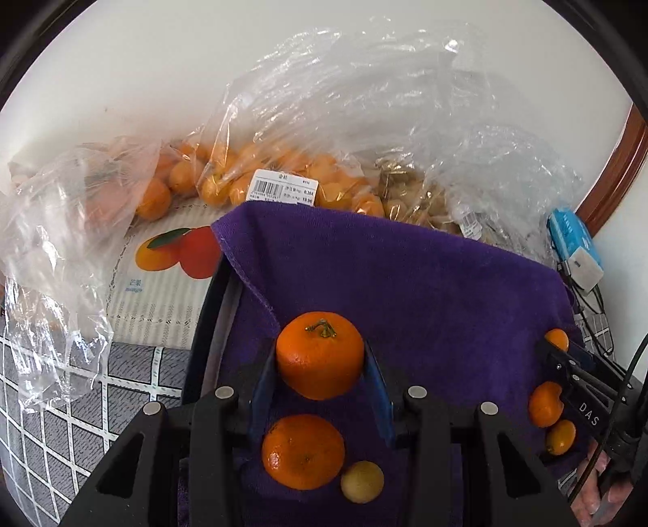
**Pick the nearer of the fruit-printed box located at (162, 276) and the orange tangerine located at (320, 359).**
orange tangerine

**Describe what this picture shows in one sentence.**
Black gripper fingers reach over a purple towel with orange and yellowish citrus fruits on it, with clear plastic bags of more fruit behind.

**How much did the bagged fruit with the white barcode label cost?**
The photo doesn't show clearly enough what the fruit cost, so I can't tell.

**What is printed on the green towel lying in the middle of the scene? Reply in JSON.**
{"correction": "The towel in the middle is purple, not green", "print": "no print is visible on it"}

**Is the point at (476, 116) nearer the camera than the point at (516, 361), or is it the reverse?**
point at (516, 361)

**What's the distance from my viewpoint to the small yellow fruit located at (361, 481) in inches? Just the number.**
3.6

